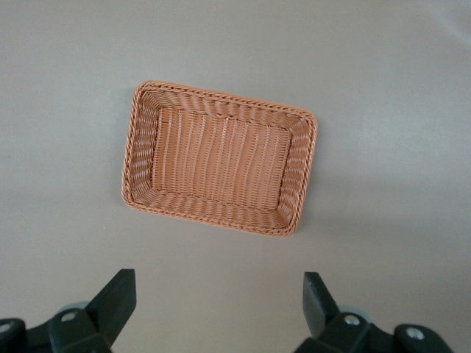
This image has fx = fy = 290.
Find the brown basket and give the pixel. (221, 95)
